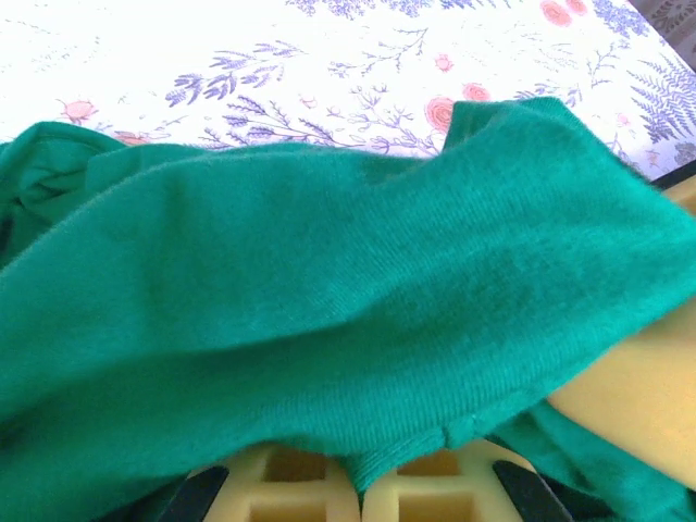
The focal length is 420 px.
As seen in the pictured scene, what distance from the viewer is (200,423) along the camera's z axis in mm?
67

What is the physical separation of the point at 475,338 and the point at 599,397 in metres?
0.03

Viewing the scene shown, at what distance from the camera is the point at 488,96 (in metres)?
0.34

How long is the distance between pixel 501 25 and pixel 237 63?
253 mm

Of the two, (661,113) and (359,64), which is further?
(661,113)

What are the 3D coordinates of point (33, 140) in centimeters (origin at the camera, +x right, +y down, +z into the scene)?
(-14.5, -5.5, 19.1)

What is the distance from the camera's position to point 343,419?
0.06m

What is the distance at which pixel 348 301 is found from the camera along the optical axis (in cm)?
6.5

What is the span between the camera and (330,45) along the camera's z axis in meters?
0.31

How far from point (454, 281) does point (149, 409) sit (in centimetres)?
5.5

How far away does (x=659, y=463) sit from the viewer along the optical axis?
0.06 meters

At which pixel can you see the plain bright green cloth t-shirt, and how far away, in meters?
[326, 303], 0.065 meters

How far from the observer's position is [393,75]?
0.32 m

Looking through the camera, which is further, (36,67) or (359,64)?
(359,64)

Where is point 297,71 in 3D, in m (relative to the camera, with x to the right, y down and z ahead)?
(-0.037, -0.131, 0.290)

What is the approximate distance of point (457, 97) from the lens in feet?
1.08

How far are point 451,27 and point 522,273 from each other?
1.203 ft

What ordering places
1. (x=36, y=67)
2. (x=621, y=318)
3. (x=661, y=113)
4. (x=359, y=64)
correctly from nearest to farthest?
(x=621, y=318), (x=36, y=67), (x=359, y=64), (x=661, y=113)
